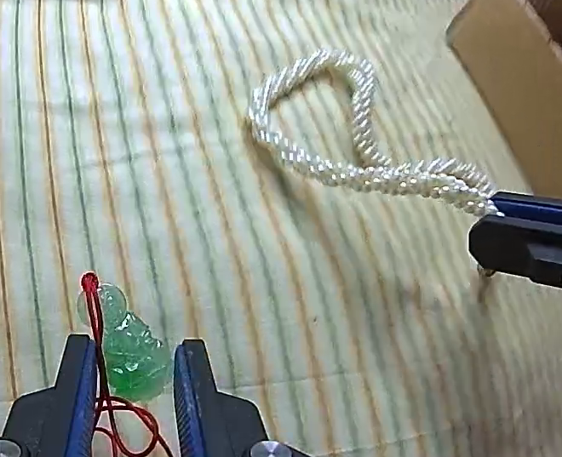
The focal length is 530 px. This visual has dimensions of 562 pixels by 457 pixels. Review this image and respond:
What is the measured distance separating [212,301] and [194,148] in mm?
59

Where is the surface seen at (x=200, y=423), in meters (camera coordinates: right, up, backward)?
(-0.013, -0.035, -0.089)

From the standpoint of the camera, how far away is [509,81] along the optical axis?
0.888 feet

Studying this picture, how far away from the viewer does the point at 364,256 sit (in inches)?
7.80

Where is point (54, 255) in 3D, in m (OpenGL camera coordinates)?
(-0.068, -0.009, -0.149)

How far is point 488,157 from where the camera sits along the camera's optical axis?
0.880 ft

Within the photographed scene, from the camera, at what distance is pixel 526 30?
250 millimetres

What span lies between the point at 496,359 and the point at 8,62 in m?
0.232

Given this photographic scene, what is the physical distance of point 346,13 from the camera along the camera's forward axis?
272mm

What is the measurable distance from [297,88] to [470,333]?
0.424ft

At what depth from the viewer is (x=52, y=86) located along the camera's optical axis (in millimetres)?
176

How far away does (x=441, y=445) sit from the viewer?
17.9 centimetres

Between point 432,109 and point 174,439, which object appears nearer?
point 174,439

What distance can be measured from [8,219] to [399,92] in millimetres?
198

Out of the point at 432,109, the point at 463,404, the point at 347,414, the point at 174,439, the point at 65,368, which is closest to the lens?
the point at 65,368

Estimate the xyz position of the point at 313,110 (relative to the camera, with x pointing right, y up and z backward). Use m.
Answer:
(0.016, 0.051, -0.228)

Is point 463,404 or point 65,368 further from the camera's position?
point 463,404

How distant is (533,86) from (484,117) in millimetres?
38

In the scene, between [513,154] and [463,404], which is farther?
[513,154]

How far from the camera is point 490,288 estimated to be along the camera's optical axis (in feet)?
0.736

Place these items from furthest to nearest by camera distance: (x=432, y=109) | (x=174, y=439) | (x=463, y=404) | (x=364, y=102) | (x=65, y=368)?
(x=432, y=109), (x=364, y=102), (x=463, y=404), (x=174, y=439), (x=65, y=368)

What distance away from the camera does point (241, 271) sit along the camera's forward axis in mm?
174

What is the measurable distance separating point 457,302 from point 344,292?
0.191 feet
